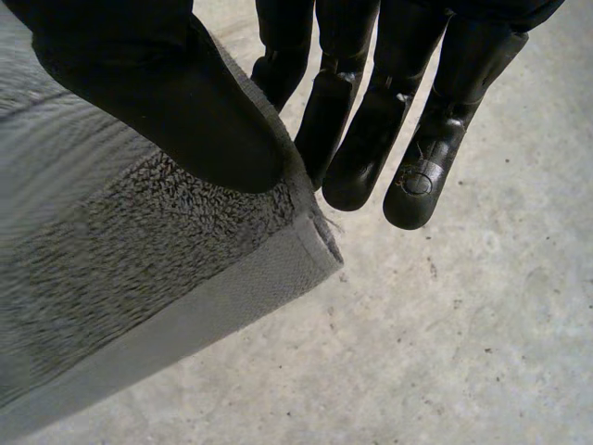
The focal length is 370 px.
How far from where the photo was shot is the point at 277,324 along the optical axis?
21.85 inches

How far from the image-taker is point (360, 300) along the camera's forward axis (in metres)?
0.594

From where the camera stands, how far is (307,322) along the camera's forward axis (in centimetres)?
56.7

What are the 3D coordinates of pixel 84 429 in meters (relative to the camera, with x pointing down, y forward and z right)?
(0.272, 0.467, -0.270)

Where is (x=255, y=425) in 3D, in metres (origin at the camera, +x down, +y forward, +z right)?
(0.294, 0.516, -0.054)

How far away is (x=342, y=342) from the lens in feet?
1.883

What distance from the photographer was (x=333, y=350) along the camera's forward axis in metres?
0.568

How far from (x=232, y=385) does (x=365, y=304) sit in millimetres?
239

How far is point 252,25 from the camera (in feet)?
2.027

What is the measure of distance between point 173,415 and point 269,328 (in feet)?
0.568

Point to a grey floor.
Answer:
(481, 351)

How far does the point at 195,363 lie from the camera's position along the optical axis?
0.516 meters

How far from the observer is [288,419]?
0.528m

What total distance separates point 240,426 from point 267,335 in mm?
129

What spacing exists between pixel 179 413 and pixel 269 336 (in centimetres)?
16.0
